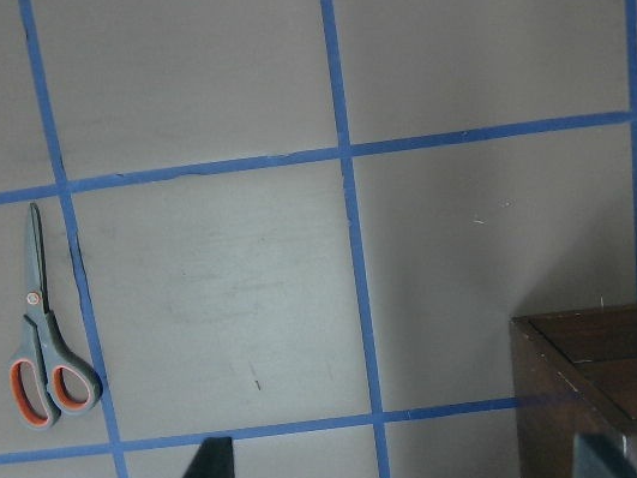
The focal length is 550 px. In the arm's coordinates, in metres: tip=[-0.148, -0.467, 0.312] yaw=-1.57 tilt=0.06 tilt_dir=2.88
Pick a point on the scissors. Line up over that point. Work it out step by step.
Scissors: at (43, 354)
Going straight down, the gripper lands at: (377, 253)
Error right in the image ≈ -0.296 m
Error up in the image ≈ -0.088 m
Image right, in the arm's axes = (cos(yaw), sin(yaw)) = (cos(-1.57), sin(-1.57)) = (0.001, -1.000)
Image up, in the arm's axes = (-sin(yaw), cos(yaw)) = (1.000, 0.001)
Move = error right × image right + error up × image up = -0.296 × (0.001, -1.000) + (-0.088) × (1.000, 0.001) = (-0.088, 0.296) m
Goal = tip + move = (-0.148, -0.467) + (-0.088, 0.296) = (-0.236, -0.171) m
Length of the move = √((-0.088)² + 0.296²) = 0.309 m
Lined up to begin with (within 0.02 m)? 0.309 ≥ 0.02, so no
